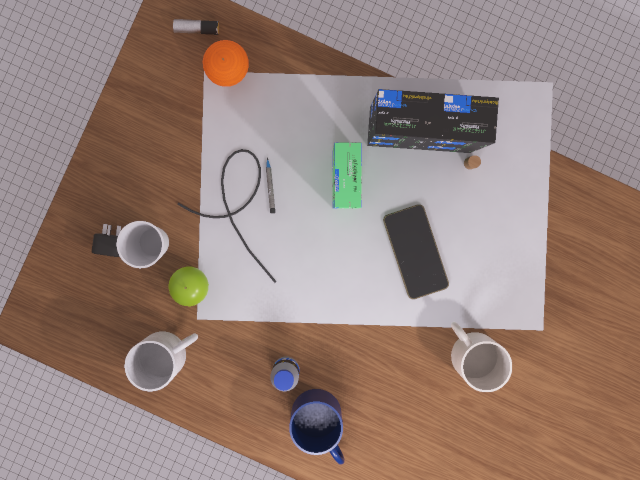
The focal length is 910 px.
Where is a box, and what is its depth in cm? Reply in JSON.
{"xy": [432, 121], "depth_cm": 123.6}
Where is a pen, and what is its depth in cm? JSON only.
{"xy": [270, 187], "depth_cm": 144.2}
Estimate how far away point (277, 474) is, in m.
2.117
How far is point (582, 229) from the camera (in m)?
1.453
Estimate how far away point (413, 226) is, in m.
1.444
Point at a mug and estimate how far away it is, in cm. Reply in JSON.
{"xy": [480, 361], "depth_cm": 145.5}
